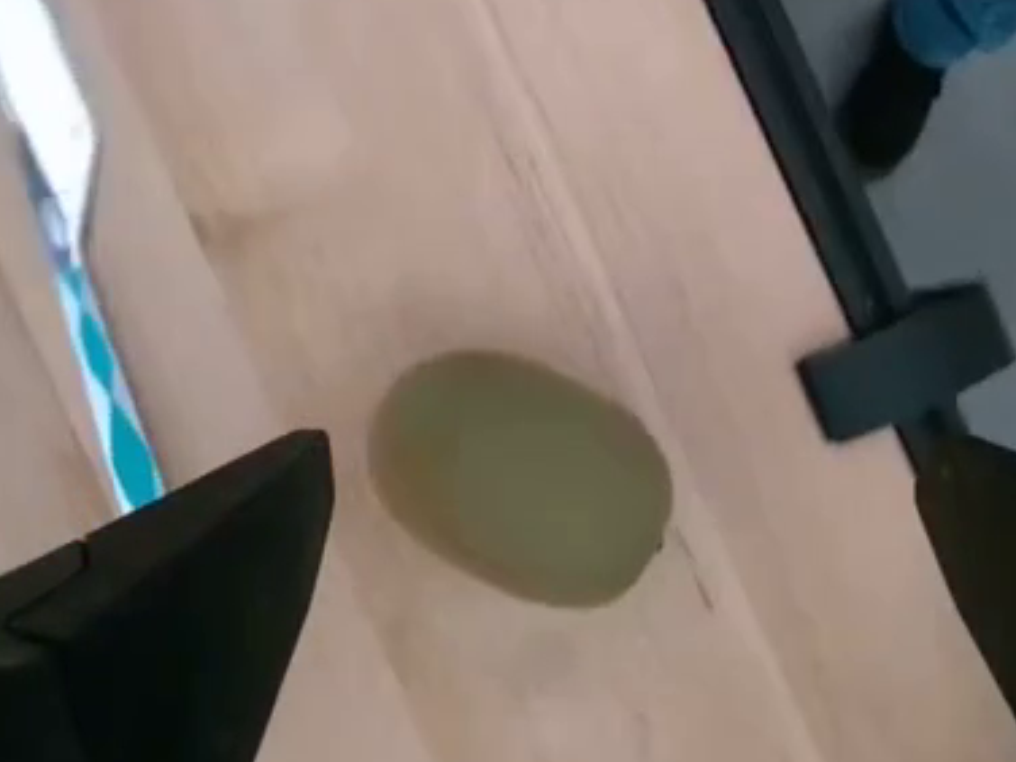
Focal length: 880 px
To bring the brownish-green oval fruit at pixel column 522, row 479 toward the teal handle, should the gripper drag it leftward in the image? yes
Suppose the teal handle gets flicked horizontally so it leaves the picture as soon as possible. Does it go left or right? left
